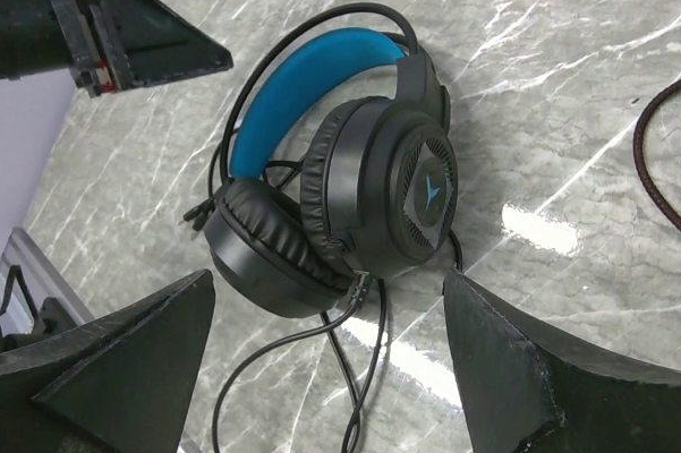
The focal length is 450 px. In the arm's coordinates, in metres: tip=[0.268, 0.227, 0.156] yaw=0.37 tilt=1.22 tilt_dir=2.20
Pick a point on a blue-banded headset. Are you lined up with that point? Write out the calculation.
Blue-banded headset: at (374, 212)
Where the gripper would land, going straight down: (477, 312)
Offset right in the picture ~ -0.016 m
Offset up in the picture ~ 0.042 m
Picture right, in the arm's axes = (cos(yaw), sin(yaw)) = (cos(0.37), sin(0.37)) = (0.932, 0.362)
Picture up, in the arm's axes = (-sin(yaw), cos(yaw)) = (-0.362, 0.932)
Move = offset right * picture right + offset up * picture up = -0.016 * (0.932, 0.362) + 0.042 * (-0.362, 0.932) = (-0.030, 0.033) m
Target = tip + move = (0.268, 0.227) + (-0.030, 0.033) = (0.238, 0.260) m
Distance to move = sqrt((-0.030)**2 + 0.033**2) = 0.045 m
Lined up (within 0.02 m)? 0.045 >= 0.02, so no
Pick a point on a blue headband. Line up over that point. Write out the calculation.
Blue headband: at (341, 53)
Where the gripper would land, going straight down: (477, 312)
Offset right in the picture ~ -0.073 m
Offset up in the picture ~ 0.188 m
Picture right, in the arm's axes = (cos(yaw), sin(yaw)) = (cos(0.37), sin(0.37)) = (0.932, 0.362)
Picture up, in the arm's axes = (-sin(yaw), cos(yaw)) = (-0.362, 0.932)
Move = offset right * picture right + offset up * picture up = -0.073 * (0.932, 0.362) + 0.188 * (-0.362, 0.932) = (-0.136, 0.149) m
Target = tip + move = (0.268, 0.227) + (-0.136, 0.149) = (0.132, 0.376) m
Distance to move = sqrt((-0.136)**2 + 0.149**2) = 0.202 m
Already lined up (within 0.02 m)? 0.202 >= 0.02, so no
